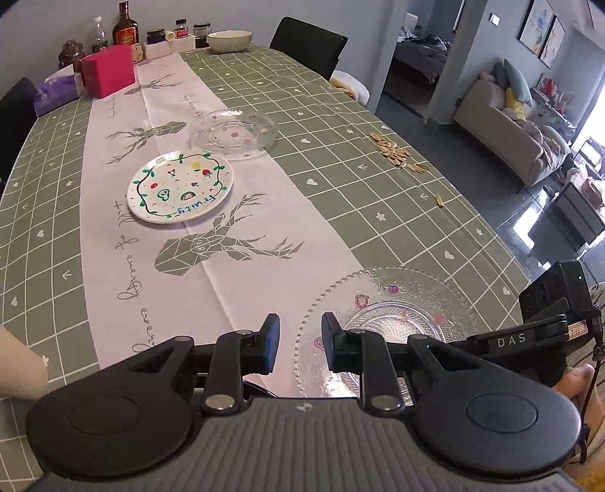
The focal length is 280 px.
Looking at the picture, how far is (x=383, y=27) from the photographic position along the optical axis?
111.1 cm

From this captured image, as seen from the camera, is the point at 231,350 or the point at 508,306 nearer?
the point at 231,350

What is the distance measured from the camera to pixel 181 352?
8.2 centimetres

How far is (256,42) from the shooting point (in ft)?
3.063

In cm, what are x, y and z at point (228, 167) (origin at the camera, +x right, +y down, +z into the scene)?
(-10.2, -11.7, 36.6)

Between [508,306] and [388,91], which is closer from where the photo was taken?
[508,306]

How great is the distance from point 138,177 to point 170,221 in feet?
0.353

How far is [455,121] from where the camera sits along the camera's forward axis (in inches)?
84.69

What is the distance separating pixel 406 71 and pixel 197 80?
3.430 metres

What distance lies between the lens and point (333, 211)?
0.354 m

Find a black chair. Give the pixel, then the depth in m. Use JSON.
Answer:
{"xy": [308, 43], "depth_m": 0.684}

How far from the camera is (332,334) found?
11.0cm

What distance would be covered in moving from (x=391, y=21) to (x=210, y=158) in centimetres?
144.6

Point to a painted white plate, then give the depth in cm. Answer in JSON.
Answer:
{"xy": [179, 187], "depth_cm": 33.9}

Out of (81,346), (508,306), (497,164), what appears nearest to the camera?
(81,346)

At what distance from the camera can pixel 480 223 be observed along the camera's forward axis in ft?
1.299

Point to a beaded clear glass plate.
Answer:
[385, 302]

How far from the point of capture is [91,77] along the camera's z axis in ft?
1.533

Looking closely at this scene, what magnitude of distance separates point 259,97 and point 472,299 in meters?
0.547

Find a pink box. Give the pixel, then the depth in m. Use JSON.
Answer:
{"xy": [107, 74], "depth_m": 0.476}

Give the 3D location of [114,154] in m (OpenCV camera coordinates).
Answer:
(-0.315, -0.164, 0.374)

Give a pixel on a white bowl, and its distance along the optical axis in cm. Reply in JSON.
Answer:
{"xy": [229, 39], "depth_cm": 66.7}

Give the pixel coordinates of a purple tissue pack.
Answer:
(52,92)
